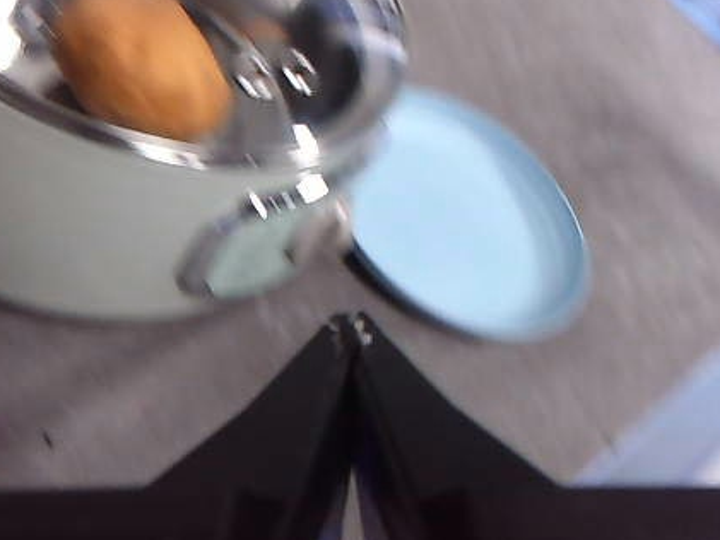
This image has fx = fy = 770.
**Is the gripper going to be short of the orange-brown oval potato at (137, 62) even after moving 10 cm in the direction it points?**
Yes

**Shift needed to aim at the orange-brown oval potato at (137, 62), excluding any forward motion? [centimetres]**
9.3 cm to the left and 0.1 cm up

